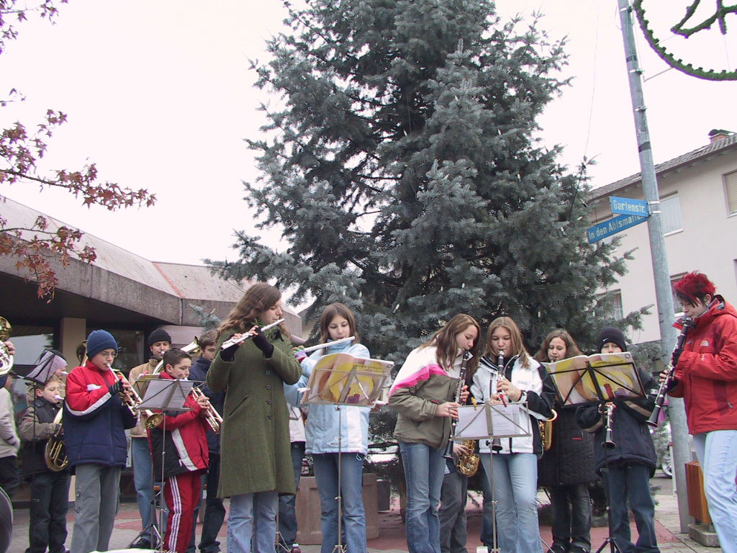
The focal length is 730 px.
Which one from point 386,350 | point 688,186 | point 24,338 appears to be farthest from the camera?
point 688,186

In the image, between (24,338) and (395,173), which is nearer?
(395,173)

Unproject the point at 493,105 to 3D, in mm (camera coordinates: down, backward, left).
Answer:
(-2252, -9633, -1645)

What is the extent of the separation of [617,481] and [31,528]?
17.7ft

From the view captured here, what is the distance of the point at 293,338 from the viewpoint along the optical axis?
22.4 feet

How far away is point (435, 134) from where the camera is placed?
9.07 m

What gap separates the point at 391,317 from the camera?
878 cm

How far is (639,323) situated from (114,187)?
637 cm

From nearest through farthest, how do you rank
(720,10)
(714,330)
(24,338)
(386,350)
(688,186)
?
(714,330)
(720,10)
(386,350)
(24,338)
(688,186)

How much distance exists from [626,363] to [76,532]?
451 cm

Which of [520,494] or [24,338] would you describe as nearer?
[520,494]

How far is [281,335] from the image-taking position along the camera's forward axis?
5172 mm

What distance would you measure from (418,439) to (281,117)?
5.50m

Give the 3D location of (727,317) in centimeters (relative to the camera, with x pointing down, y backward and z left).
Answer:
(30, -527, -259)

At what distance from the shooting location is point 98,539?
19.8 feet

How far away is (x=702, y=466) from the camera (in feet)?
17.0

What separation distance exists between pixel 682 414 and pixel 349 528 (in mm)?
4458

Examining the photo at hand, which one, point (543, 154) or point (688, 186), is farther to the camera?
point (688, 186)

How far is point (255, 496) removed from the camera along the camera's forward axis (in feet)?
16.1

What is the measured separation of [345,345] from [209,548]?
2.33 metres

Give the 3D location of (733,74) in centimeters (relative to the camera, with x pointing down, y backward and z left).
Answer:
(-201, -726, -363)

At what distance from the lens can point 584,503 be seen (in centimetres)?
695

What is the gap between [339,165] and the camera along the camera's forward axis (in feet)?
32.8
